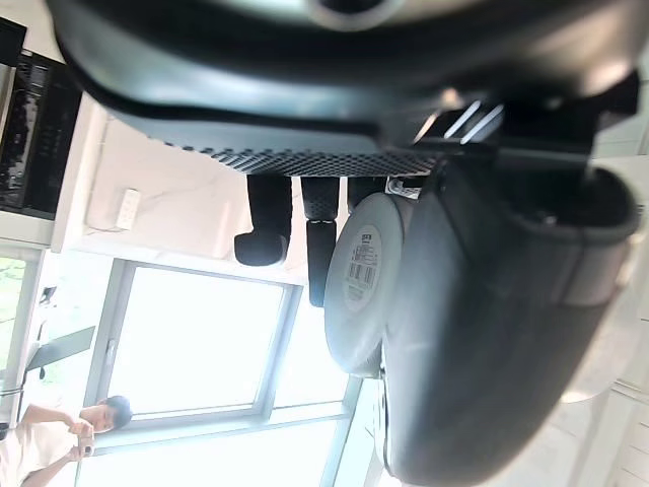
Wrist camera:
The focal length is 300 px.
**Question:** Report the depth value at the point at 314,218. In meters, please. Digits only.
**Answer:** 0.155

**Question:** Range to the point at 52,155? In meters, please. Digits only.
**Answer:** 1.053

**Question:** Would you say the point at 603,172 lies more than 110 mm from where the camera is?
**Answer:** No

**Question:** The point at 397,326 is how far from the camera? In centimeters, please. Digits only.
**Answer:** 6.4

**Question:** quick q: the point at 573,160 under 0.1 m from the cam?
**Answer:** Yes

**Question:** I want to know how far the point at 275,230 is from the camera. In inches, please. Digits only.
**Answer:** 5.3

